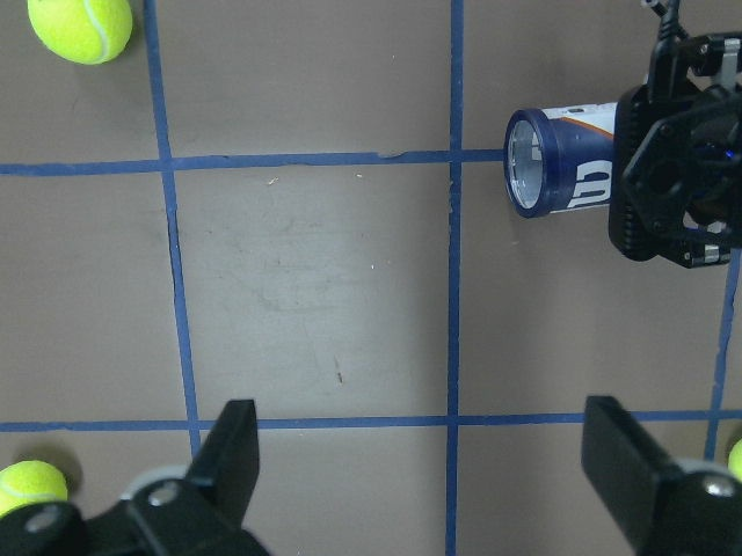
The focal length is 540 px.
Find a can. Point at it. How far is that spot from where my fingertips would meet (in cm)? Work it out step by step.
Where the fingertips would meet: at (419, 407), depth ≈ 15.9 cm
Can: at (558, 165), depth ≈ 36.8 cm
Ahead = object depth − fingertip depth = 36.8 − 15.9 = 20.9 cm
Right of the fingertips ≈ 10.9 cm
Down from the fingertips ≈ -11.4 cm
Distance = √(ahead² + right² + down²) = √(20.9² + 10.9² + (-11.4)²) = 26.2 cm
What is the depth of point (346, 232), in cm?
45.9
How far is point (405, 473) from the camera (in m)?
0.511
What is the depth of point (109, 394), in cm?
49.5
